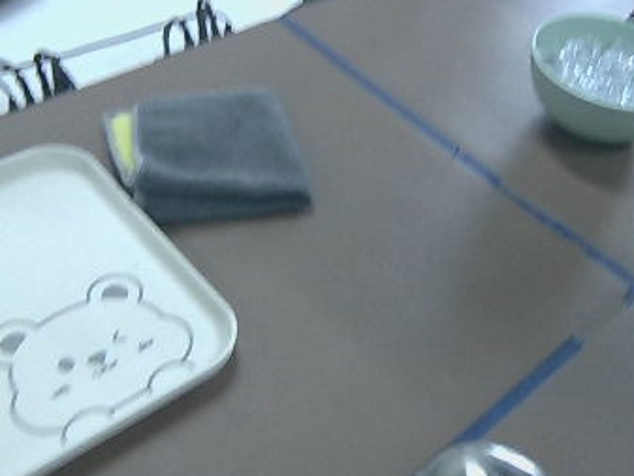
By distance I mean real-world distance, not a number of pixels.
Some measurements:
Euclidean distance the point at (78, 19) to the point at (44, 347): 52 centimeters
the point at (78, 19) z distance from camera: 94 centimeters
viewer distance to the point at (63, 330): 53 centimeters
camera depth of the point at (260, 465): 47 centimeters
the point at (371, 253) depth value: 59 centimeters
the point at (499, 332) depth from viewpoint: 55 centimeters
camera-to-point at (44, 347) distance: 52 centimeters
